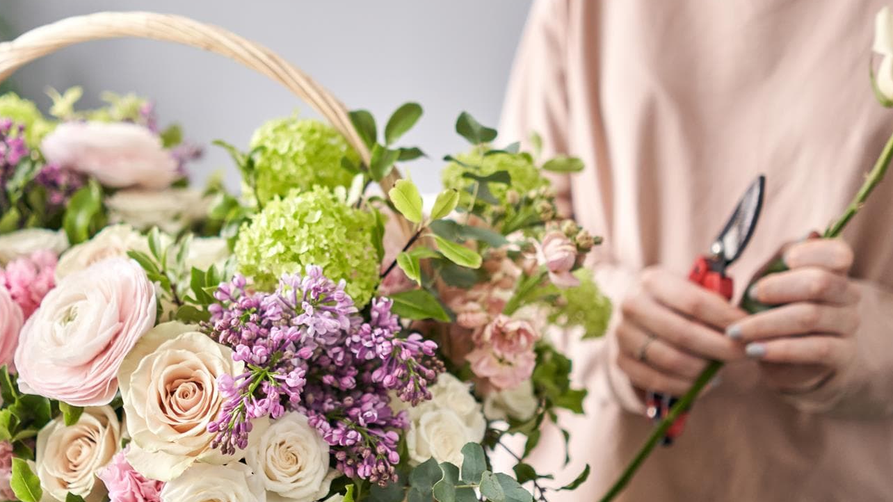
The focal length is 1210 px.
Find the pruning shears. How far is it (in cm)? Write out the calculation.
Pixel: (717, 279)
Edges: (663, 442), (760, 175)
Span in pixels = √((760 − 663)² + (442 − 175)²) = 284 px
Actual span ≈ 19.2 cm
Distance = focal length × actual span / span in pixels = 1210 × 19.2 / 284 = 81.8 cm
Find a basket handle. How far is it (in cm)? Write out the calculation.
Pixel: (164, 33)
Edges: (0, 44), (345, 108)
Span in pixels = √((345 − 0)² + (108 − 44)²) = 351 px
Actual span ≈ 21.3 cm
Distance = focal length × actual span / span in pixels = 1210 × 21.3 / 351 = 73.4 cm
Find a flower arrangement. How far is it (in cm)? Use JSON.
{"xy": [187, 337], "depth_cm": 62.7}
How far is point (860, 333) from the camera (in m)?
0.86
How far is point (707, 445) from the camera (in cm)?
103.3
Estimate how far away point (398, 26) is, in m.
1.45
